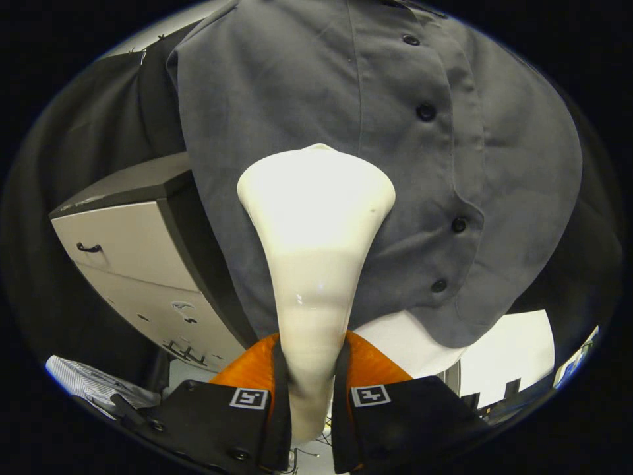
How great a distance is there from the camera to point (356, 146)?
14.5 cm

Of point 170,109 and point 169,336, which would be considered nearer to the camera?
point 169,336

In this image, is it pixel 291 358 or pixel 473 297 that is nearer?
pixel 291 358

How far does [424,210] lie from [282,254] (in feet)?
0.39

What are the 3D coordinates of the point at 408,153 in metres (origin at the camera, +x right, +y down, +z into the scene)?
(0.072, -0.075, 0.142)

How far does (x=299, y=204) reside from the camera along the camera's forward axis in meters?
0.12

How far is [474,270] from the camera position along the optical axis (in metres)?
0.18

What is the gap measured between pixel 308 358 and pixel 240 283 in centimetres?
13.9

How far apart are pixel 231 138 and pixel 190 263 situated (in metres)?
0.17

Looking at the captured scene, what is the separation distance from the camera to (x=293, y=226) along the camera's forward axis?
0.384ft

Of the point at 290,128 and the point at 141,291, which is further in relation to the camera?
the point at 141,291

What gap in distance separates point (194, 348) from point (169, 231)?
1.684 feet

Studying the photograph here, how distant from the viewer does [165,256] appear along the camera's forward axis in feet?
0.70

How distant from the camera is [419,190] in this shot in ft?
0.49

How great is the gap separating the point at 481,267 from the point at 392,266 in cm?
11.1

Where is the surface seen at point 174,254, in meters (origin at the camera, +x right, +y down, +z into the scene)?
(-0.168, 0.023, 0.210)

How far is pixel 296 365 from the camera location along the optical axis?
95 millimetres

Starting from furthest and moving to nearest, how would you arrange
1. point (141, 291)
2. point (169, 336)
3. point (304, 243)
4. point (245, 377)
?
point (169, 336)
point (141, 291)
point (304, 243)
point (245, 377)

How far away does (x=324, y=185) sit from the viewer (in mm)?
123

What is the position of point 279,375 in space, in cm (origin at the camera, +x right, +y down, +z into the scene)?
(-1.7, 7.6, 8.0)

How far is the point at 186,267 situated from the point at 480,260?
33.7cm

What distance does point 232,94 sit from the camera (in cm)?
12.6

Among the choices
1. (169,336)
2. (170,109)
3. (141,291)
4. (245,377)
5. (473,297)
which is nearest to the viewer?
(245,377)
